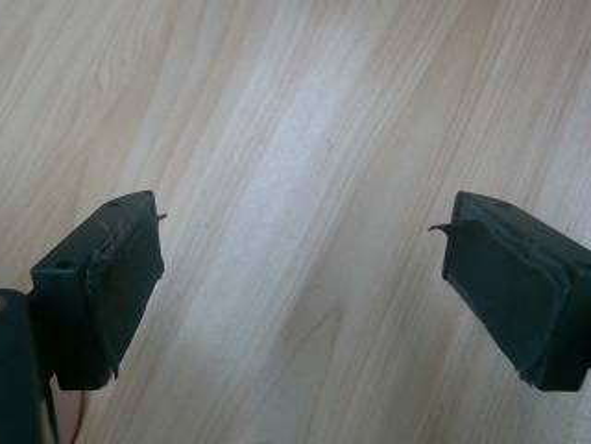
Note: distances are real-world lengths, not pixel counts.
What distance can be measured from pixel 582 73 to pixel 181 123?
15.1 centimetres

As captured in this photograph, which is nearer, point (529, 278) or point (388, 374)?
point (529, 278)

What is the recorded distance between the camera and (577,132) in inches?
5.25

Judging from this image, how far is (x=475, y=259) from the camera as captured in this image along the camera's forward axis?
0.311ft

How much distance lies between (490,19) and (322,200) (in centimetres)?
9.4

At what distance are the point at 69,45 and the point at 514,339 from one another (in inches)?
9.72

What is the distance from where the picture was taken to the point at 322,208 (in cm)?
14.6

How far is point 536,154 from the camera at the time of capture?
0.440ft

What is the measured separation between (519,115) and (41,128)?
21.6cm

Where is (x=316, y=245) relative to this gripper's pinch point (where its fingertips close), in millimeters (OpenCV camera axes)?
(4, 6, 30)

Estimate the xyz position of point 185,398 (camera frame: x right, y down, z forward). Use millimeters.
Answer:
(-38, 61, 136)

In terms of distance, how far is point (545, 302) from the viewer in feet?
0.24

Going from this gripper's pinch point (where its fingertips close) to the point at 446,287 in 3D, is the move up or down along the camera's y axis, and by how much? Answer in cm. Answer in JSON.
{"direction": "down", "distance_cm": 1.8}

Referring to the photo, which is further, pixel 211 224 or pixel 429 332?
pixel 211 224

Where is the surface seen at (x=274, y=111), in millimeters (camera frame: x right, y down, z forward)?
(-9, -45, 165)

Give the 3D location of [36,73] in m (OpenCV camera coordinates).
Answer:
(-0.145, -0.083, 0.214)

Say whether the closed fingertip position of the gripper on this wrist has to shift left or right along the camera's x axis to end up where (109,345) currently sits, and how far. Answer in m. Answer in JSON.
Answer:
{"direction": "left", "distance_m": 0.039}

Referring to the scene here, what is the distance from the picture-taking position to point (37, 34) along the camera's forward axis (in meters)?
0.23

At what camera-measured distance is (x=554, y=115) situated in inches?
5.38

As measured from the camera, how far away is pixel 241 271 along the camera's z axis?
0.479 ft

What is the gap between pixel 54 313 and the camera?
67 millimetres

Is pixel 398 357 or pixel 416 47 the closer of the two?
pixel 398 357

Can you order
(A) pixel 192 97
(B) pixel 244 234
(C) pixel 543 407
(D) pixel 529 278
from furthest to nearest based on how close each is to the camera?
(A) pixel 192 97 > (B) pixel 244 234 > (C) pixel 543 407 > (D) pixel 529 278

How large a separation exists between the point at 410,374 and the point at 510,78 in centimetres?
10.7

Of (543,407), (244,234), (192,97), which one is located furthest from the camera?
(192,97)

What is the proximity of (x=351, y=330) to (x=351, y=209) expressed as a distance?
41mm

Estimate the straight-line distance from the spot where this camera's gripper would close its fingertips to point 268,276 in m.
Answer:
0.04
